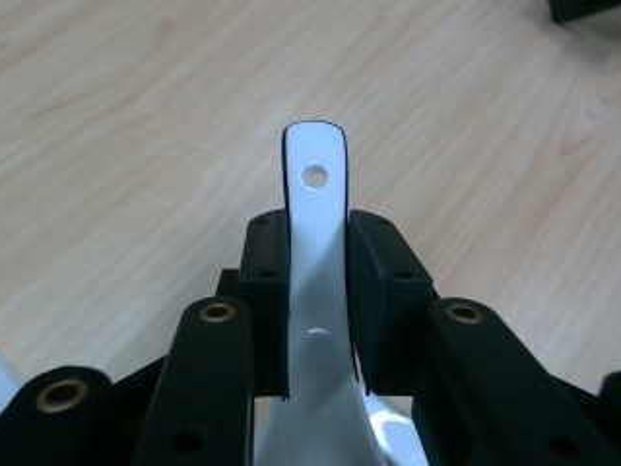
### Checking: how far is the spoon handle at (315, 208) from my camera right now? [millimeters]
approx. 99 millimeters

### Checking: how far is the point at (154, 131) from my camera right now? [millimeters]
approx. 217 millimeters

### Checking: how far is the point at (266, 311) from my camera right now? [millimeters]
approx. 76 millimeters

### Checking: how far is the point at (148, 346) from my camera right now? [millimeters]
approx. 174 millimeters

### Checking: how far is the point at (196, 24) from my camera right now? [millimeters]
approx. 249 millimeters

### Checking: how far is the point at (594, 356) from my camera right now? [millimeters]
approx. 190 millimeters

